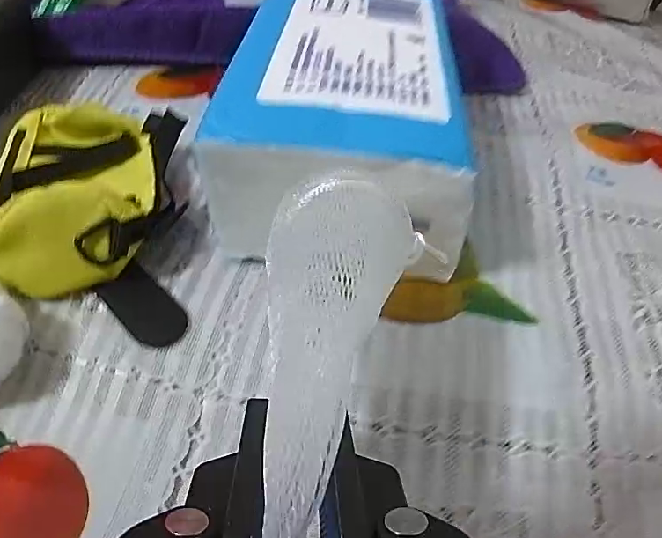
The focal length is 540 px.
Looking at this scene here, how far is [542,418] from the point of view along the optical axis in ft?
0.525

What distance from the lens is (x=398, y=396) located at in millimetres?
165

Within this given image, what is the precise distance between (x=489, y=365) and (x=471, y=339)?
12 millimetres

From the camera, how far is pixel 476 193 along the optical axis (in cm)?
23.4

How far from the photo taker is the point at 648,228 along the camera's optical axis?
22.5 cm

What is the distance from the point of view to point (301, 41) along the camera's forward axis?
7.88 inches

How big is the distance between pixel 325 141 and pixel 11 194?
0.126m

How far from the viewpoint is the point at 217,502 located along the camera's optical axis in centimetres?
8.4

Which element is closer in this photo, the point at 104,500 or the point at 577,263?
the point at 104,500

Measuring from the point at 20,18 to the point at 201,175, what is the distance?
212 millimetres

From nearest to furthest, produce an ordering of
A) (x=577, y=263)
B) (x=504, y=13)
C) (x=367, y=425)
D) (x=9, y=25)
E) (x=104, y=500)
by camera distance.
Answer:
1. (x=104, y=500)
2. (x=367, y=425)
3. (x=577, y=263)
4. (x=9, y=25)
5. (x=504, y=13)

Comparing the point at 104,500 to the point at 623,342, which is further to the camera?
the point at 623,342

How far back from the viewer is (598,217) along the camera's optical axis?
0.746 feet

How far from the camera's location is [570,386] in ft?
0.552

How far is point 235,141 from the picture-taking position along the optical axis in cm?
16.1

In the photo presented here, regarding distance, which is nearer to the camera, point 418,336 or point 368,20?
point 418,336

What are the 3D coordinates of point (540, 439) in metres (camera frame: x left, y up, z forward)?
(-0.066, -0.053, 0.155)

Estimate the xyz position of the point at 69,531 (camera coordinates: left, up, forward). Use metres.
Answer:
(0.073, -0.074, 0.127)

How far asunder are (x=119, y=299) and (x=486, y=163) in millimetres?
175

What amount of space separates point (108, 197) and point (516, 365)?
15.2cm

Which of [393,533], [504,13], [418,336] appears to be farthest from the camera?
[504,13]

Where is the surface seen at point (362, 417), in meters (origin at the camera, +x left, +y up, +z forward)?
(-0.010, -0.045, 0.159)

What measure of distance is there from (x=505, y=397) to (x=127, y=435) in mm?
119
